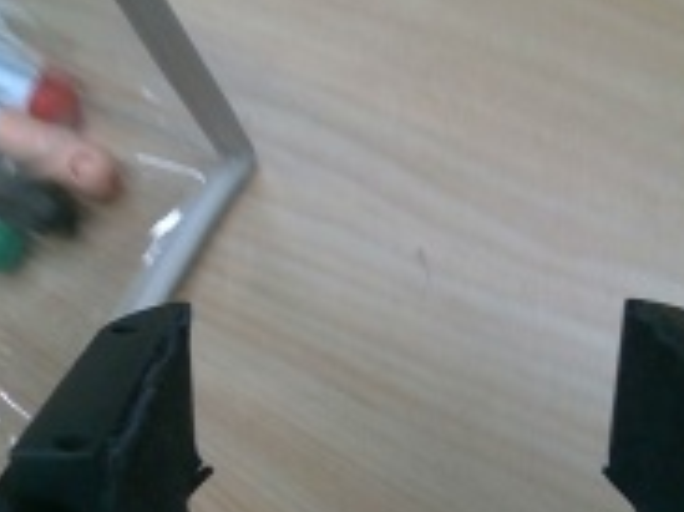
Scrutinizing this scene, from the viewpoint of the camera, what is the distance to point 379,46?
0.912 feet

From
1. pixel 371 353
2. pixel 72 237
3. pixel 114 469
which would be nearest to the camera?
pixel 114 469

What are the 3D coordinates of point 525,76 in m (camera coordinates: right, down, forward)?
(0.059, -0.058, 0.268)

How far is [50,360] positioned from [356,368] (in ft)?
0.297

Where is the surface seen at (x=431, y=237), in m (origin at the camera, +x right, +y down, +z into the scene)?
(0.027, -0.005, 0.244)

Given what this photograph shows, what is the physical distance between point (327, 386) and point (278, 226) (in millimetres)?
54

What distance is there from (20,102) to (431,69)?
134 mm

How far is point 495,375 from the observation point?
22.4cm

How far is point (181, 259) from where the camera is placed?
0.241 metres

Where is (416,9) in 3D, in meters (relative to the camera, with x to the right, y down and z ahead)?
(0.026, -0.084, 0.284)

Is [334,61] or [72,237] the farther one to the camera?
[334,61]

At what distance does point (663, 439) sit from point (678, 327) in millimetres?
13

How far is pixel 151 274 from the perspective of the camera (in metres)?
0.239

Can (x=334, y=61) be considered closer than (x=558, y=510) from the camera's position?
No

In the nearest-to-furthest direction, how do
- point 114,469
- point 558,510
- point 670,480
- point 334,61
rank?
point 114,469
point 670,480
point 558,510
point 334,61

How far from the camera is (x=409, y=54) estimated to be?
27.5cm

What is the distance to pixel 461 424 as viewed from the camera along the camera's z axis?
0.219 metres

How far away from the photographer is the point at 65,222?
25.2 cm

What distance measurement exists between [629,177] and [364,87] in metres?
0.089

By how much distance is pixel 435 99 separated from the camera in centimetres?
26.6

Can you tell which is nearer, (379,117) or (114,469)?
(114,469)

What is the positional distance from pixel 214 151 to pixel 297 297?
59 millimetres

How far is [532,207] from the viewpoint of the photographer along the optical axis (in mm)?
246
